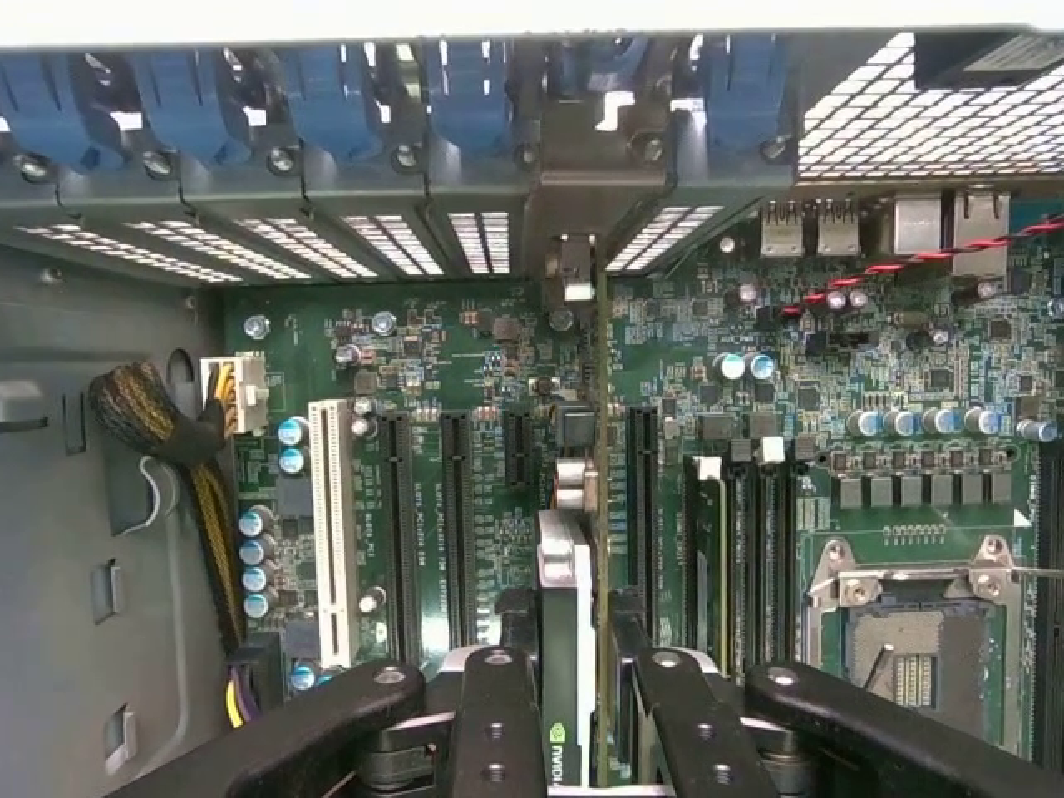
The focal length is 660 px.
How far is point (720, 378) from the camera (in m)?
0.217
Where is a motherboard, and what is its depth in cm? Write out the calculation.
Location: (825, 499)
Edges: (237, 472), (1043, 498)
Apparent span = sqrt((1043 - 237)^2 + (498 - 472)^2) = 806 px
Actual span: about 27.6 cm
Distance from the camera = focal length * actual span / apparent span = 660 * 27.6 / 806 = 22.6 cm
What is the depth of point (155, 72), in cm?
9.0
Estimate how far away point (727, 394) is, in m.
0.219
